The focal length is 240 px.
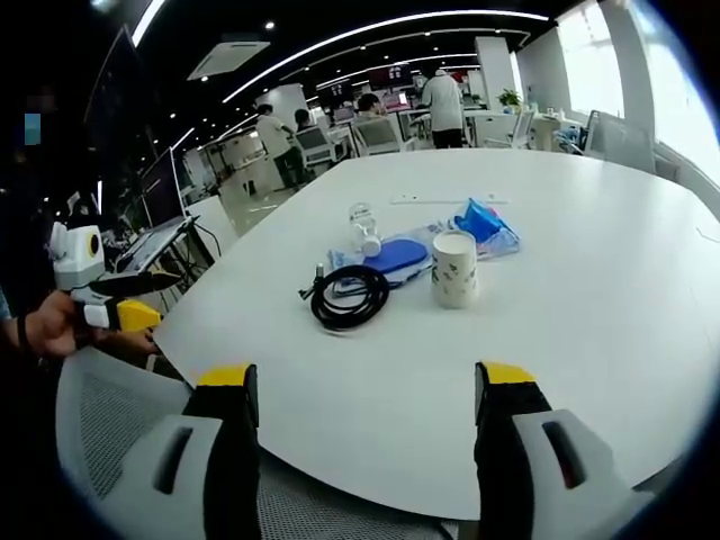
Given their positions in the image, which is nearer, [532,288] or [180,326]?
[532,288]

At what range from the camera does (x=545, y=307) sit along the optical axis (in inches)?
9.31

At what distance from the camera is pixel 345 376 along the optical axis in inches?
9.75

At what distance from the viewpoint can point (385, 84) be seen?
2.489 m

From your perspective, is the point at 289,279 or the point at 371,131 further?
the point at 371,131

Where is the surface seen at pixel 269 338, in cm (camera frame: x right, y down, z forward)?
(-14.0, 10.7, 32.1)

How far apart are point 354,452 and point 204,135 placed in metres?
6.494

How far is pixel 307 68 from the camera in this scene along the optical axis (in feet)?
12.784

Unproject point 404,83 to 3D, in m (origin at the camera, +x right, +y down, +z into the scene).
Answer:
(0.537, -2.436, 2.462)

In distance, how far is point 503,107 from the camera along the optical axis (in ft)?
7.649

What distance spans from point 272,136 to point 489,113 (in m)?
3.065

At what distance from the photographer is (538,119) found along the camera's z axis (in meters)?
1.880

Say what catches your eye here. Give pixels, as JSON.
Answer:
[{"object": "coiled black cable", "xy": [351, 296]}]

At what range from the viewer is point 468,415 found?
176mm

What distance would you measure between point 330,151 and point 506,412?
123.31 inches

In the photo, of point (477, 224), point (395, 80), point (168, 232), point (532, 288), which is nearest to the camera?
point (532, 288)

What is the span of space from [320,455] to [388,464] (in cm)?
6.8

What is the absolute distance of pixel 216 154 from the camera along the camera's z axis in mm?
4377
